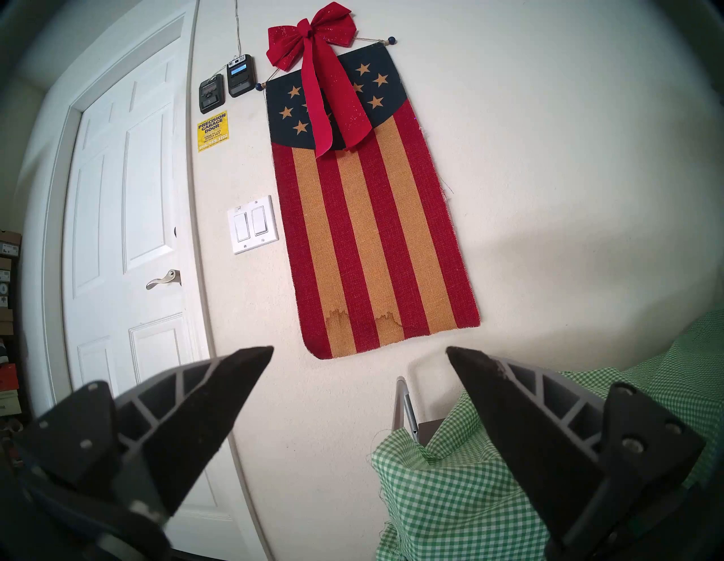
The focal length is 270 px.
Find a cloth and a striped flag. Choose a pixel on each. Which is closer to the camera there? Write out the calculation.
Cloth: at (456, 501), depth: about 20.0 cm
Striped flag: at (380, 277), depth: about 54.7 cm
Compare the depths: 20.0 < 54.7
Closer to the camera: cloth
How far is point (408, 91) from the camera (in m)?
0.59
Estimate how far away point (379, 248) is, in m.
0.55
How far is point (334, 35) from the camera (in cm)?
63.1
